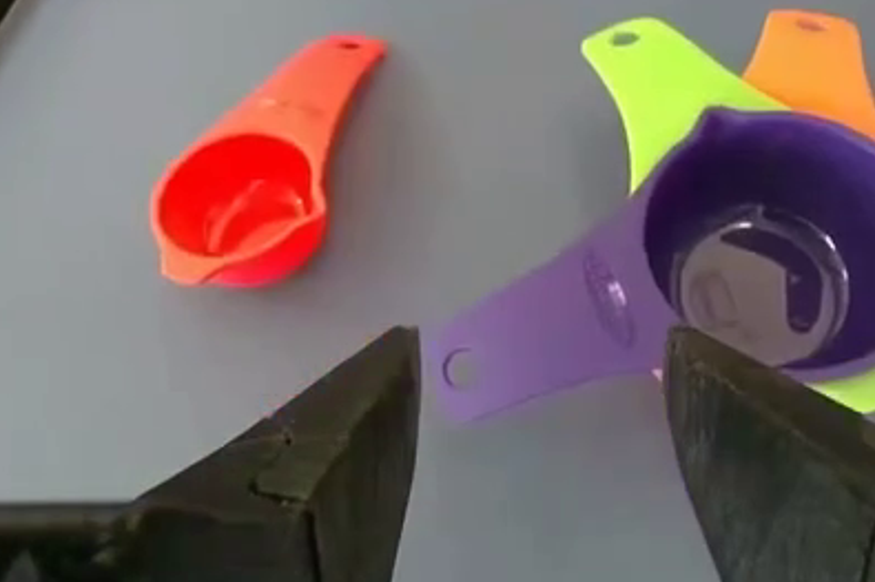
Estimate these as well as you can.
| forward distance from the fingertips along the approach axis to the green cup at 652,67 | 147 mm |
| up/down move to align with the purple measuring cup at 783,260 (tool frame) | down by 31 mm |
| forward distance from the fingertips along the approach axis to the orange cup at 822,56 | 146 mm |
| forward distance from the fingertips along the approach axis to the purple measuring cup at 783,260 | 117 mm |
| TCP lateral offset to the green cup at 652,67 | right by 47 mm |
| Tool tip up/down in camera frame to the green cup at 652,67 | up |
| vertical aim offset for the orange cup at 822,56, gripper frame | up by 30 mm |
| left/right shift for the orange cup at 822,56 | right by 103 mm |
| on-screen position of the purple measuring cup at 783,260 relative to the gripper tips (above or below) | above |
